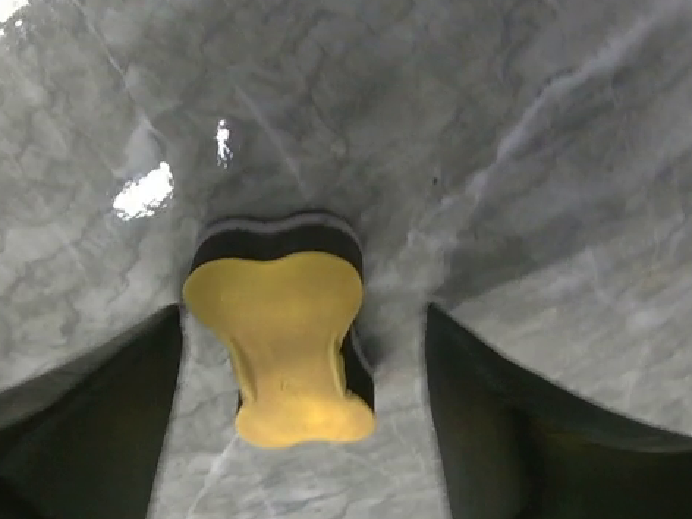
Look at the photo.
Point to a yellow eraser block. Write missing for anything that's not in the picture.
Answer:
(280, 342)
